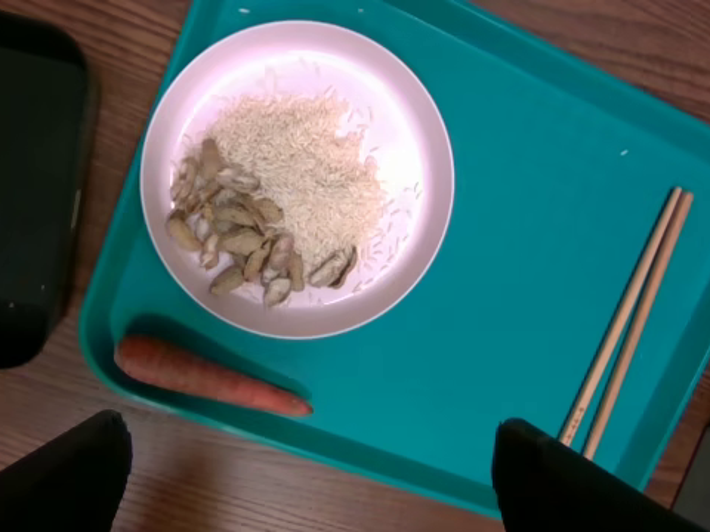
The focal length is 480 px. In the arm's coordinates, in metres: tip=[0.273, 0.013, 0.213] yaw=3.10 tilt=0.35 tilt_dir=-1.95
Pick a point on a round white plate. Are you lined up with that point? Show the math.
Round white plate: pixel (301, 58)
Where the gripper would land: (272, 278)
Offset right in the picture ≈ 0.017 m
Offset up in the picture ≈ 0.133 m
Picture right, in the arm's axes = (cos(yaw), sin(yaw)) = (cos(3.10), sin(3.10)) = (-0.999, 0.042)
Picture up, in the arm's axes = (-sin(yaw), cos(yaw)) = (-0.042, -0.999)
Move = offset right * picture right + offset up * picture up = 0.017 * (-0.999, 0.042) + 0.133 * (-0.042, -0.999) = (-0.023, -0.132) m
New position = tip + move = (0.273, 0.013) + (-0.023, -0.132) = (0.250, -0.119) m
Length of the move = sqrt((-0.023)^2 + (-0.132)^2) = 0.134 m
Lined up (within 0.02 m)? 0.134 >= 0.02, so no
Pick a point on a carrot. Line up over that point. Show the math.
Carrot: pixel (156, 362)
Where the gripper would land: (272, 278)
Offset right in the picture ≈ -0.069 m
Offset up in the picture ≈ -0.048 m
Picture right, in the arm's axes = (cos(yaw), sin(yaw)) = (cos(3.10), sin(3.10)) = (-0.999, 0.042)
Picture up, in the arm's axes = (-sin(yaw), cos(yaw)) = (-0.042, -0.999)
Move = offset right * picture right + offset up * picture up = -0.069 * (-0.999, 0.042) + (-0.048) * (-0.042, -0.999) = (0.071, 0.045) m
New position = tip + move = (0.273, 0.013) + (0.071, 0.045) = (0.344, 0.058) m
Length of the move = sqrt(0.071^2 + 0.045^2) = 0.084 m
Lined up before the move (within 0.02 m)? 0.084 >= 0.02, so no
